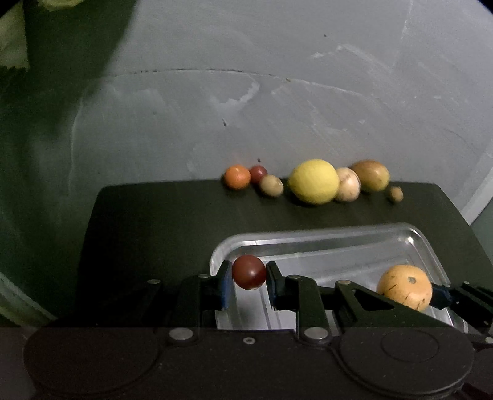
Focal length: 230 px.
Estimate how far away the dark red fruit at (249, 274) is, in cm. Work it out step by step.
Real span ≈ 2.2 cm
Endpoints: (249, 255), (249, 289)
Span in pixels = 289 − 255 = 34 px
Depth = focal length × real span ÷ span in pixels = 230 × 2.2 ÷ 34 = 14.9 cm
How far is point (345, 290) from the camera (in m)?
0.087
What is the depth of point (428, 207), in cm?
38.5
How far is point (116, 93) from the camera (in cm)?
16.7
